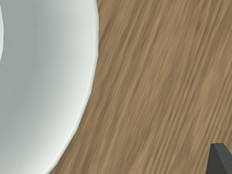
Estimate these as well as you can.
[request] Could you tell me how far apart point [121, 141] and point [110, 169] really are? Report lengths in centimeters. Answer in a sentence.
[reply] The segment joining point [121, 141] and point [110, 169] has a length of 1.8 cm.
[request] what is distance of point [56, 101] to the camera
Report lengths in centimeters. Answer in a sentence.
[reply] From the viewpoint of this photo, point [56, 101] is 24.5 cm away.
[request] Along the viewing direction, how far away is point [110, 169]? Report lengths in centimeters. Answer in a sentence.
[reply] From the viewpoint of this photo, point [110, 169] is 27.0 cm away.
[request] Estimate how far from the lens point [229, 134] is. Report lengths in centimeters. Answer in a sentence.
[reply] Relative to the camera, point [229, 134] sits at a depth of 29.3 cm.
